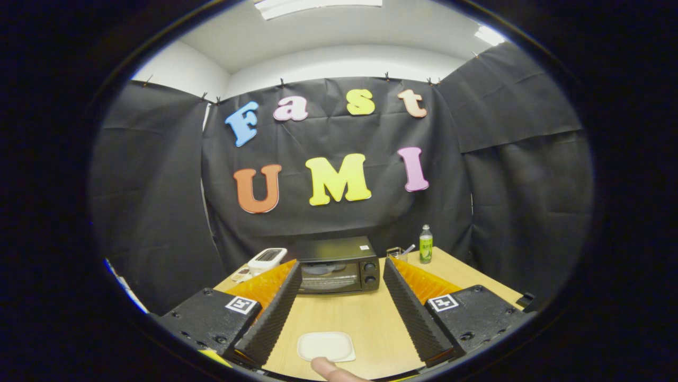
[INFO] Euclidean distance the wooden table near (344, 313) to the black toaster oven near (337, 266): 18.4 centimeters
[INFO] 3D distance between the white appliance near (268, 259) and the green-labelled bottle near (426, 245): 64.5 centimeters
[INFO] the green-labelled bottle near (426, 245) depth value: 65.4 centimeters
[INFO] camera-to-wooden table near (344, 313) distance: 42.6 centimeters
